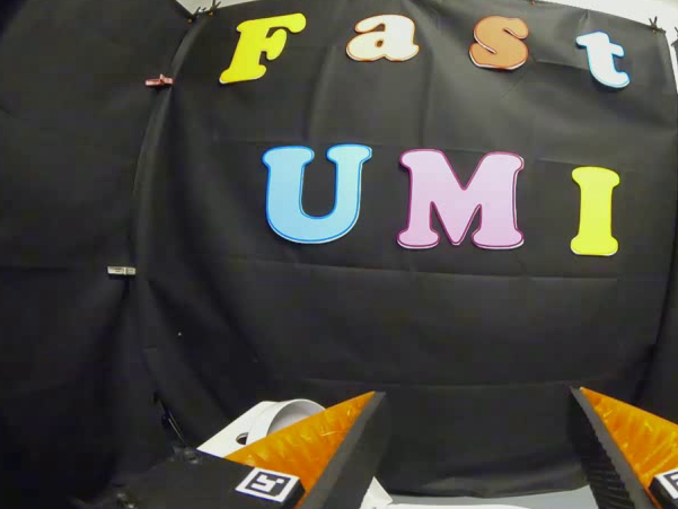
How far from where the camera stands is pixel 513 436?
96.5 cm

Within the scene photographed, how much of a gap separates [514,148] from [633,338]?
81.7 centimetres

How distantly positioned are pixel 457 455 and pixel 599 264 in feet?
2.816

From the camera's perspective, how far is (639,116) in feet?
3.003

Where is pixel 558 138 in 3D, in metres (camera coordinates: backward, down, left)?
(-0.972, -0.438, -0.675)

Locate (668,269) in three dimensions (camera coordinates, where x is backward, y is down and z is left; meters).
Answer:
(-0.846, 0.069, -1.045)

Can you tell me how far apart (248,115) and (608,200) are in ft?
4.179

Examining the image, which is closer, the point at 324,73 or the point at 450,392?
the point at 450,392

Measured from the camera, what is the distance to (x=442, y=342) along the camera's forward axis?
0.997 metres

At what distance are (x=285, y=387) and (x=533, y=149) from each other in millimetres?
1171

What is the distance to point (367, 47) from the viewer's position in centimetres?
116.9

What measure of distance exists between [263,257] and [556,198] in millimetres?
921

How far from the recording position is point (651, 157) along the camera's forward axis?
886 mm

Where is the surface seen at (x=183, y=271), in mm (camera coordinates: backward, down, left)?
(-1227, 69, 565)

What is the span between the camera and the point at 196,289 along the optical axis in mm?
1211

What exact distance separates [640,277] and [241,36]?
1.893 meters

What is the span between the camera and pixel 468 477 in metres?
1.015

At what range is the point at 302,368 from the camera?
1.107m

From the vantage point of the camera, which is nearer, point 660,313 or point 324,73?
point 660,313

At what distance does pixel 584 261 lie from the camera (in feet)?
2.996

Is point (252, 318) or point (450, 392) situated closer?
point (450, 392)
